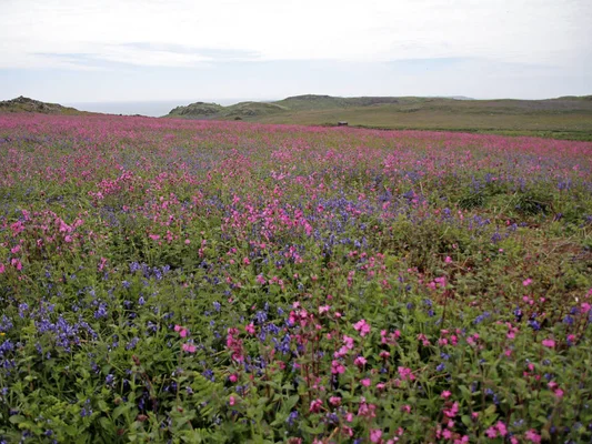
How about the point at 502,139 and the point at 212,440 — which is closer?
the point at 212,440

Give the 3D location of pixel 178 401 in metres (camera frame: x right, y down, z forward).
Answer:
(-0.78, 1.18, 2.60)

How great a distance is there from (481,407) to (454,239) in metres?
3.28

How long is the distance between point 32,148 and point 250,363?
1376 centimetres

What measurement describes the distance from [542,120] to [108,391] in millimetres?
54868

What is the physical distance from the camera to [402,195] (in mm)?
8135

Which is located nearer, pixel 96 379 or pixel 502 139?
pixel 96 379

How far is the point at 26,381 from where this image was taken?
3070mm

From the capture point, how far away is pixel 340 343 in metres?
3.18

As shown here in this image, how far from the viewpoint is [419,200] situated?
7819 mm

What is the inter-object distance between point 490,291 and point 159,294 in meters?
3.33

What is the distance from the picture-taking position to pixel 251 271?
446 cm

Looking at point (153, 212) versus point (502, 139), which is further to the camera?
point (502, 139)

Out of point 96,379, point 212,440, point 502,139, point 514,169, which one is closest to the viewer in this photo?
point 212,440

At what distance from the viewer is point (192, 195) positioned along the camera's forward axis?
7160 millimetres

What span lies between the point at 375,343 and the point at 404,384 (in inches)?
30.3

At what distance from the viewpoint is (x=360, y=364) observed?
10.3ft

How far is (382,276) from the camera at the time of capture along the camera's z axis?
419 centimetres

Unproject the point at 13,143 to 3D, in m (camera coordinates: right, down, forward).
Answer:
(-9.82, -2.72, 13.56)

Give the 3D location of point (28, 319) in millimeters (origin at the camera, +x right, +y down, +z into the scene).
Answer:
(-2521, 915, 3671)

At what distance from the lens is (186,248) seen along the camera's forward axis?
5.21 metres

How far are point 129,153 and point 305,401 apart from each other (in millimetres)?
11647

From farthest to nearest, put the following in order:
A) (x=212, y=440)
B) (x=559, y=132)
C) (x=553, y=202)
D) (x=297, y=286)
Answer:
1. (x=559, y=132)
2. (x=553, y=202)
3. (x=297, y=286)
4. (x=212, y=440)
